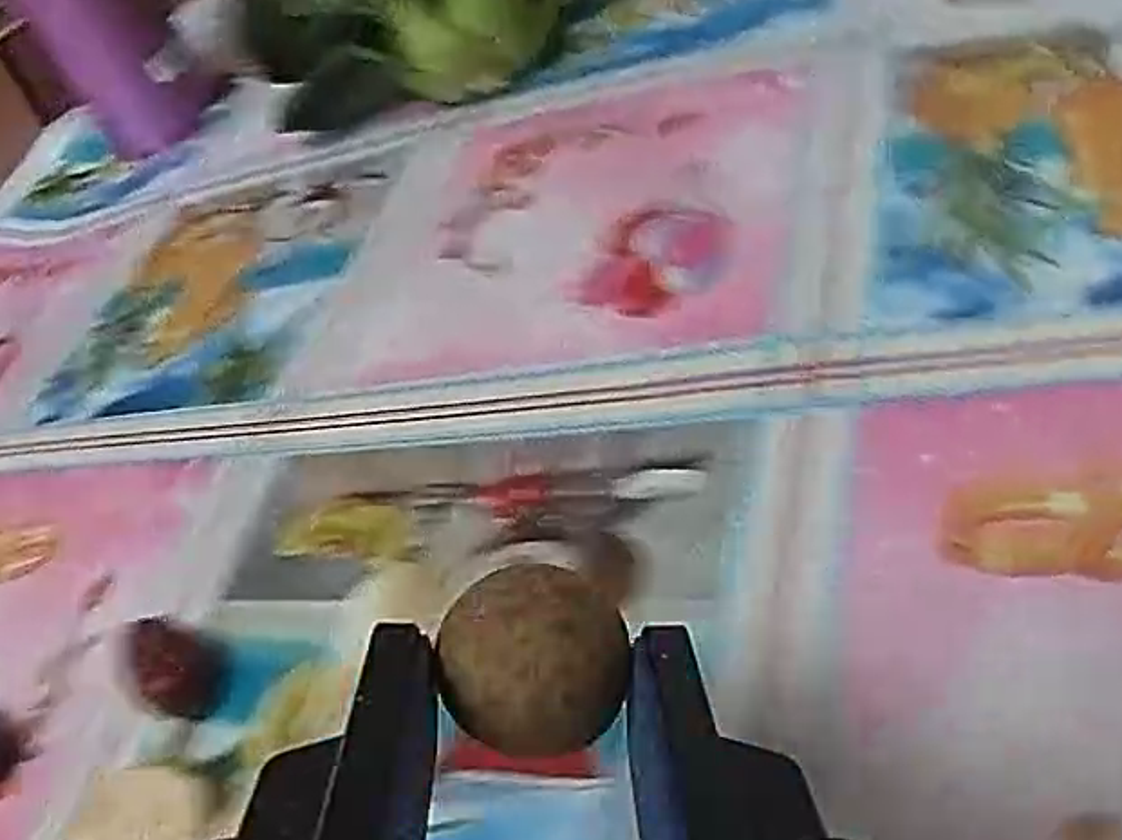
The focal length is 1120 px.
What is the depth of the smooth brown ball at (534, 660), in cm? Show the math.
Real size ≈ 2.1 cm
Edge pixels: (522, 563), (546, 755)
Size in pixels = √((546 − 522)² + (755 − 563)²) = 193 px
Distance from the camera = focal length × real size ÷ size in pixels = 1120 × 2.1 ÷ 193 = 12.2 cm
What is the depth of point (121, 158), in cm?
53.6
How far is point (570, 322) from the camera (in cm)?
27.4
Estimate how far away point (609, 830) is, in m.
0.169
